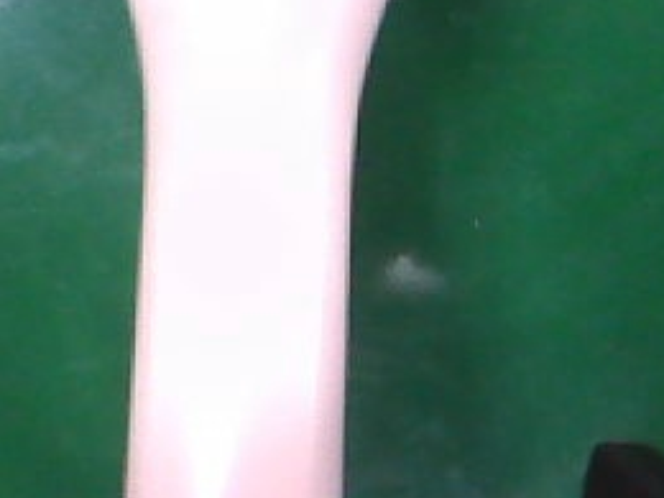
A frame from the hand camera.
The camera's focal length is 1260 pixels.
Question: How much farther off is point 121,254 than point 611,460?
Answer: 89mm.

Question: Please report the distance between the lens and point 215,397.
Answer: 139mm.

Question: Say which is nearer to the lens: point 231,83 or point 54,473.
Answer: Point 231,83.

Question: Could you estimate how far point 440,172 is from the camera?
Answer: 207mm.

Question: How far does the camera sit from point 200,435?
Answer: 138mm.

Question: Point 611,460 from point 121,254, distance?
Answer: 108mm.

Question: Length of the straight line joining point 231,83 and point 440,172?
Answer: 73mm.

